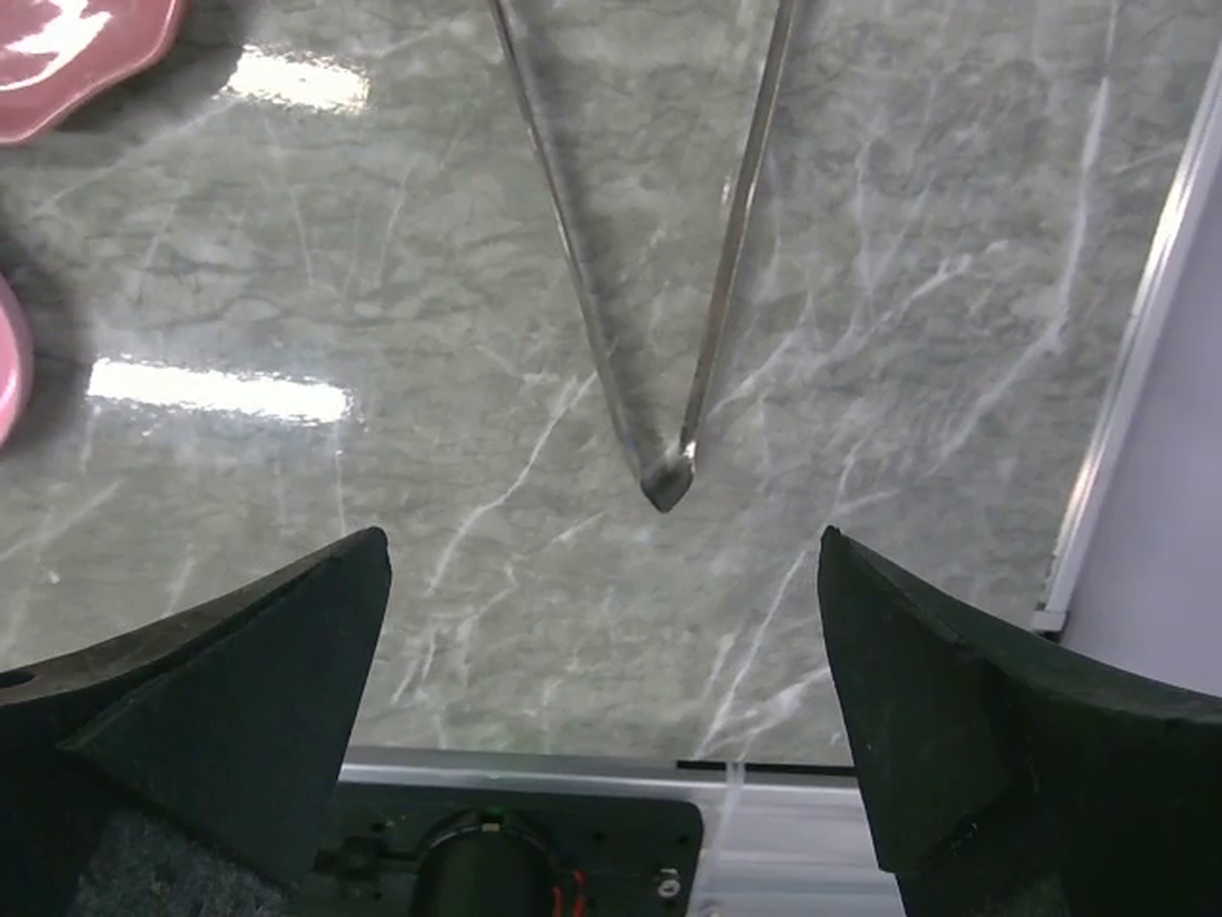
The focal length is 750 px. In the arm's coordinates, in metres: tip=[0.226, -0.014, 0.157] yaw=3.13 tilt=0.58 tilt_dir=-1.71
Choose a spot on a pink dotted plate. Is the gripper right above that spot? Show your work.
Pink dotted plate: pixel (65, 48)
Going straight down, the gripper lands at: (584, 386)
Offset right in the image ≈ -0.161 m
Offset up in the image ≈ 0.115 m
Image right, in the arm's axes = (cos(yaw), sin(yaw)) = (cos(3.13), sin(3.13)) = (-1.000, 0.012)
Image up, in the arm's axes = (-sin(yaw), cos(yaw)) = (-0.012, -1.000)
Move = offset right × image right + offset up × image up = -0.161 × (-1.000, 0.012) + 0.115 × (-0.012, -1.000) = (0.160, -0.117) m
Target = tip + move = (0.226, -0.014) + (0.160, -0.117) = (0.386, -0.131) m
Length of the move = √(0.160² + (-0.117)²) = 0.198 m
Lined up (within 0.02 m)? 0.198 ≥ 0.02, so no
